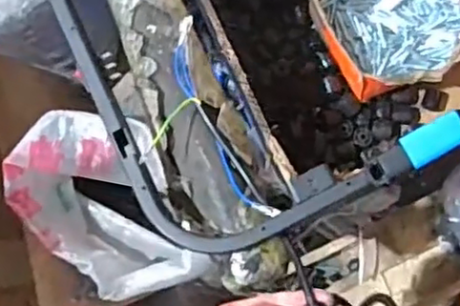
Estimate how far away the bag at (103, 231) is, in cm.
73.8
